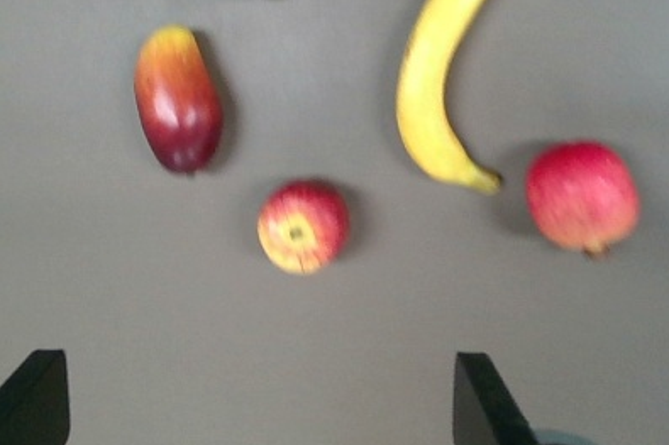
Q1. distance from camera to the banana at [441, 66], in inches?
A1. It's 20 in away.

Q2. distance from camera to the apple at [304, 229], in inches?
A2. It's 20 in away.

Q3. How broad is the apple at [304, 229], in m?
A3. Roughly 0.07 m.

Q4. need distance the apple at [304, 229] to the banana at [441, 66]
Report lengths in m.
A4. ~0.16 m

